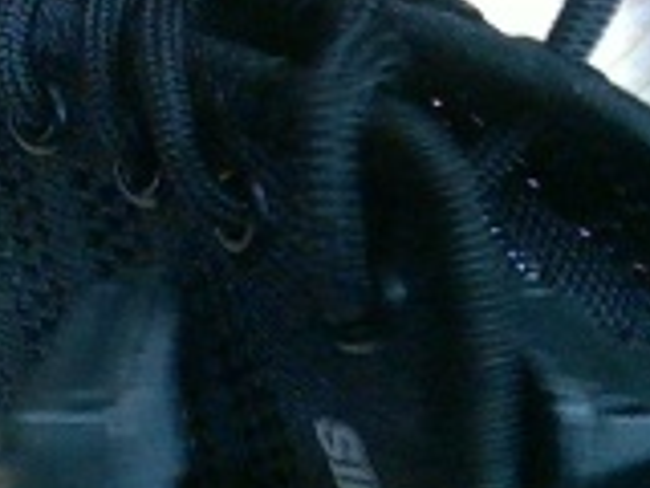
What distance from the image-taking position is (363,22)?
8.7 cm

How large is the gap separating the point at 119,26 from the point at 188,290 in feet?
0.098

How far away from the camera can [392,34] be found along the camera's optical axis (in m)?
0.088

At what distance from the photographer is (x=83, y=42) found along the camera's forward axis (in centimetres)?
9.8

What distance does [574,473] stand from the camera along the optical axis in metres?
0.074

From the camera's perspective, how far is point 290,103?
85 mm

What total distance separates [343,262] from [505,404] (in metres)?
0.020

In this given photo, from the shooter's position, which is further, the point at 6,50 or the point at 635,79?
the point at 635,79

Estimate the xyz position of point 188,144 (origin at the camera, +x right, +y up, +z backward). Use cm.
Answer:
(-1.4, 1.0, -9.3)

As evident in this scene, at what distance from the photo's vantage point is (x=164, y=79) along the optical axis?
0.306 feet

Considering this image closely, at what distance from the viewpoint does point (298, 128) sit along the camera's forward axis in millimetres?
85

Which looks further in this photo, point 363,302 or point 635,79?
point 635,79

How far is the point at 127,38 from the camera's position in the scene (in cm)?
9.6

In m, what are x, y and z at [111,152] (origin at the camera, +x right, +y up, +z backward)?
(-0.024, 0.010, -0.099)

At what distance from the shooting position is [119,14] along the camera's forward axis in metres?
0.097

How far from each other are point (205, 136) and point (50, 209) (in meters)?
0.027

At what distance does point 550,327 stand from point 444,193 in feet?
0.056

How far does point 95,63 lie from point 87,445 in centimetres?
4.5

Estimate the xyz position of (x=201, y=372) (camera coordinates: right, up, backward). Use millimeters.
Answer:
(-14, -15, -99)
